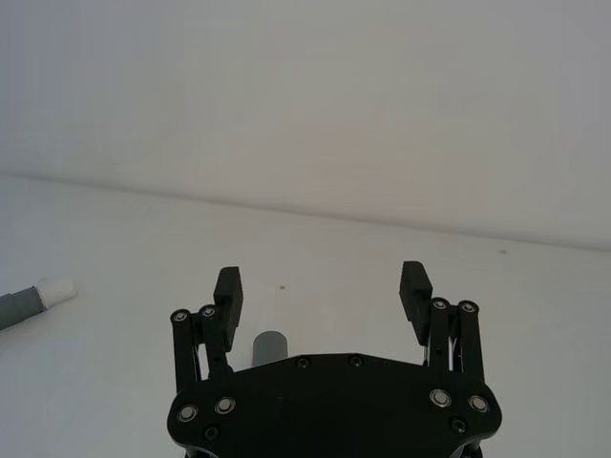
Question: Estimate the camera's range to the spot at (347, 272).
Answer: Approximately 41.6 centimeters

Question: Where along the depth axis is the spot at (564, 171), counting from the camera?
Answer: Approximately 41.8 centimeters

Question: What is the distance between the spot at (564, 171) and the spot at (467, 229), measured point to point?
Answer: Approximately 12.2 centimeters

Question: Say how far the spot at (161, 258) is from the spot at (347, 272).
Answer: Approximately 21.3 centimeters

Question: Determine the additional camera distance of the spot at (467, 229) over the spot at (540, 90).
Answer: Approximately 8.4 centimeters

